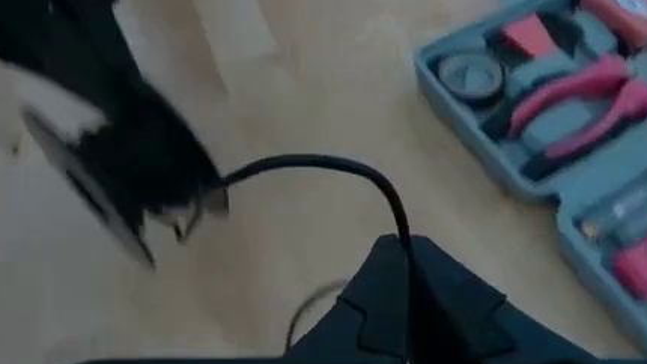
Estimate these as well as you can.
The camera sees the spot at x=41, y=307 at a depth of 0.27 meters.
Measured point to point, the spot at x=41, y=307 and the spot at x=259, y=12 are 0.24 meters apart.
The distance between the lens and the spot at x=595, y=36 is 0.31 meters.
